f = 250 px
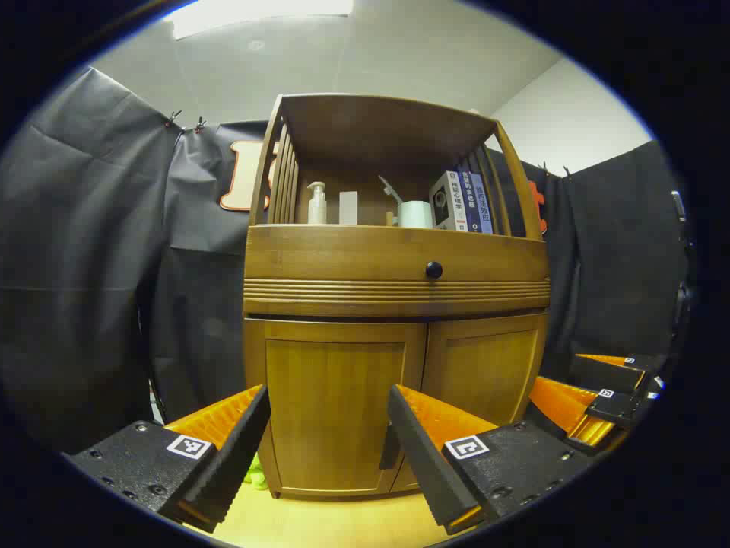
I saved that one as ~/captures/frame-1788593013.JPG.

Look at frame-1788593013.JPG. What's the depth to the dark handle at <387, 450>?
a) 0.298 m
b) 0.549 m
a

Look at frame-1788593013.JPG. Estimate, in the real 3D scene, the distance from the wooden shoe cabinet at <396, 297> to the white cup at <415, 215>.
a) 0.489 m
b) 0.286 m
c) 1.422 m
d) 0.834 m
b

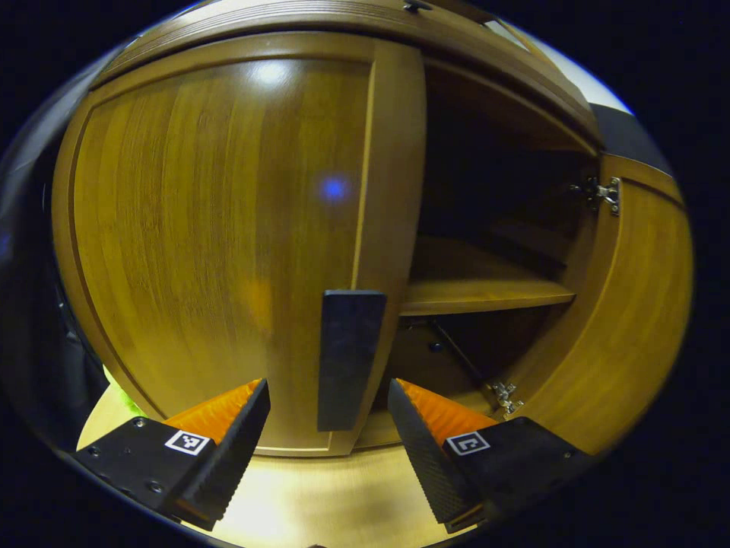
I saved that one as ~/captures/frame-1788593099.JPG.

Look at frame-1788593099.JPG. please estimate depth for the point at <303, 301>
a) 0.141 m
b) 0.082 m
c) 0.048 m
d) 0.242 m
a

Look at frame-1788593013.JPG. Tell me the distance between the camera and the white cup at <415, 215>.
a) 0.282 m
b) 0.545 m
b

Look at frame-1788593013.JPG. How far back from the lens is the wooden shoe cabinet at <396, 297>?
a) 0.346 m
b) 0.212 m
a

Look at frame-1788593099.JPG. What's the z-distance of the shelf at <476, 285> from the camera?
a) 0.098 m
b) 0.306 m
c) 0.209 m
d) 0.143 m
c

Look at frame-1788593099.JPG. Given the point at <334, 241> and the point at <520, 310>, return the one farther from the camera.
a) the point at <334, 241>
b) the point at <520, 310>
b

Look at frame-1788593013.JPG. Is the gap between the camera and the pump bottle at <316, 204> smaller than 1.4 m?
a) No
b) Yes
b

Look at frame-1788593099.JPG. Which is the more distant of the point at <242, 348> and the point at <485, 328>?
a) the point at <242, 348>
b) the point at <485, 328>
b

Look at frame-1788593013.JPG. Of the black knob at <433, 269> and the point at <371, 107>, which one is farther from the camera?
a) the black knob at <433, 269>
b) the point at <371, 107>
b

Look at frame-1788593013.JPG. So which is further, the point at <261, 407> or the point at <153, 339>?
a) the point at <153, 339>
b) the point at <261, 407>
a

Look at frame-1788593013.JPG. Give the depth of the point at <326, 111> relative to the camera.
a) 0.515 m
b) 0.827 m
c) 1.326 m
a

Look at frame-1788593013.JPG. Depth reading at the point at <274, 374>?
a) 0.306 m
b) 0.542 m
a

